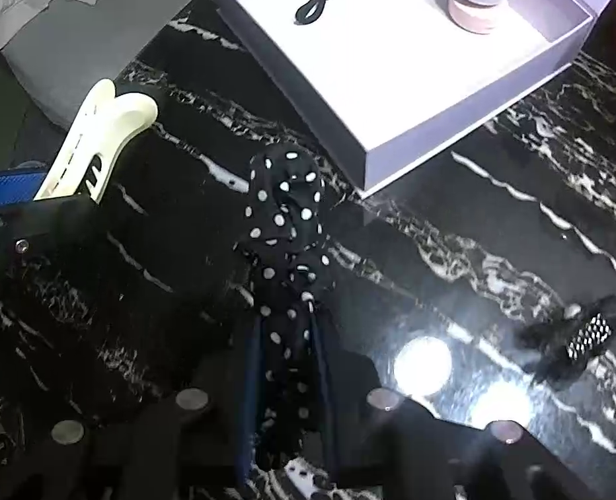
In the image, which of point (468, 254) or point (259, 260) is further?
point (468, 254)

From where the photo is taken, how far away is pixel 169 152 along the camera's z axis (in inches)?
11.13

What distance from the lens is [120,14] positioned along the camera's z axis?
2.246ft

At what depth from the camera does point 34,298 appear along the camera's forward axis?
264 millimetres

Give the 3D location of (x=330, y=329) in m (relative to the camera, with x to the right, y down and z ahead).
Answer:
(0.006, 0.022, 0.110)

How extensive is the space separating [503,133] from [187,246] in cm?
23.5

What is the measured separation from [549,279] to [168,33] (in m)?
0.372

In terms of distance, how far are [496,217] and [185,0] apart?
771mm

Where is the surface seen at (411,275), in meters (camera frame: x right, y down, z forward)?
(0.063, 0.016, 0.241)

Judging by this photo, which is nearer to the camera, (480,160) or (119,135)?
(119,135)

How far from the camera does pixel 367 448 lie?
0.244 ft

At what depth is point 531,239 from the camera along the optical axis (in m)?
0.237

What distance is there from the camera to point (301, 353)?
0.370 ft

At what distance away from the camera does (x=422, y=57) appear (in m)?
0.278

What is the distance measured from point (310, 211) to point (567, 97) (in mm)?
269

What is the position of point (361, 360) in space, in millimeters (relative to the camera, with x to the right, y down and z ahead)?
(14, 28, 100)

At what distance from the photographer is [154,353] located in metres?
0.245

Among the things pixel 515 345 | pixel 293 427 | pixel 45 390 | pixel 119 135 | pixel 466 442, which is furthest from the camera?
pixel 45 390

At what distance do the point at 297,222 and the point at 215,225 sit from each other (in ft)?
0.495

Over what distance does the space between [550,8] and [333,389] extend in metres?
0.333

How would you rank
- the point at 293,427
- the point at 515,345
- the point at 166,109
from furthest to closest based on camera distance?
the point at 166,109 > the point at 515,345 > the point at 293,427

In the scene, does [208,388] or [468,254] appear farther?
[468,254]

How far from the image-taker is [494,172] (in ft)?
0.825
